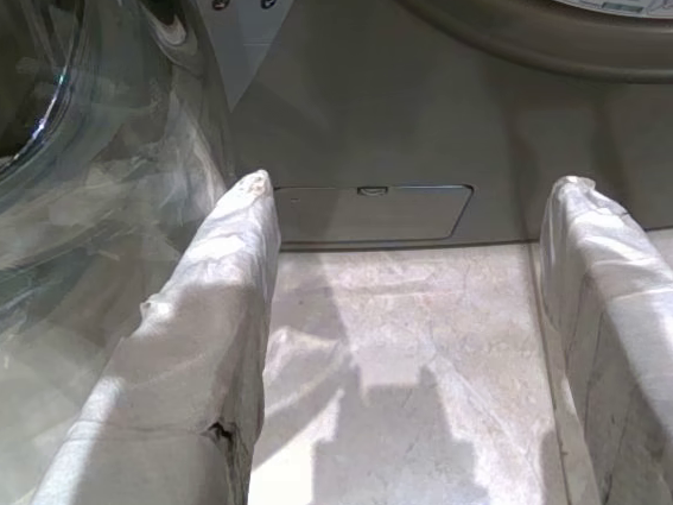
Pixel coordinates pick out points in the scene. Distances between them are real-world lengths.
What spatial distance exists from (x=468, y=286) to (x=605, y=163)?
211mm

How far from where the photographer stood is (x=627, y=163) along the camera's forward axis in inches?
22.63

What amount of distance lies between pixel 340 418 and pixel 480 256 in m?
0.208

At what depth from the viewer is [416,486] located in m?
0.674

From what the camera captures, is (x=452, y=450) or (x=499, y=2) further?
(x=452, y=450)

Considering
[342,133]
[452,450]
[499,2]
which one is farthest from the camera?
[452,450]

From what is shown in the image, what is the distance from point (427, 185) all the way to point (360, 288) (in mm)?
187

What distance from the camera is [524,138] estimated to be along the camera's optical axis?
0.512 meters

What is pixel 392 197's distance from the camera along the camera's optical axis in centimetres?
59.1

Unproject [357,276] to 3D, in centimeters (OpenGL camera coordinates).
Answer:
(1.9, -2.3, -74.0)

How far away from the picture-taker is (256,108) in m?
0.446

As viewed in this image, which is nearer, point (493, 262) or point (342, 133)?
point (342, 133)

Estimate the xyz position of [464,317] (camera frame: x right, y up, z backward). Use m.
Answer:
(0.120, -0.062, -0.731)

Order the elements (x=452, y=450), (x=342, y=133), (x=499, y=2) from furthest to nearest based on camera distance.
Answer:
(x=452, y=450) > (x=342, y=133) > (x=499, y=2)

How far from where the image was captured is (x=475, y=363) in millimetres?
716

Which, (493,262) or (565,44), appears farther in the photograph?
(493,262)

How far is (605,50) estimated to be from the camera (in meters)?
0.412

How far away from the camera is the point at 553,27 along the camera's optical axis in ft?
1.295

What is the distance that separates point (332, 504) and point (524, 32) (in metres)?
0.440

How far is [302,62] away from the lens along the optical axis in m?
0.400

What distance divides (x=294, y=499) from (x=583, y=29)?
454 millimetres

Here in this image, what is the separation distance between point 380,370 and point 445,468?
10.5cm

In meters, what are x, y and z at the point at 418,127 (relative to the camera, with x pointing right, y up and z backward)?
(0.050, 0.077, -0.481)
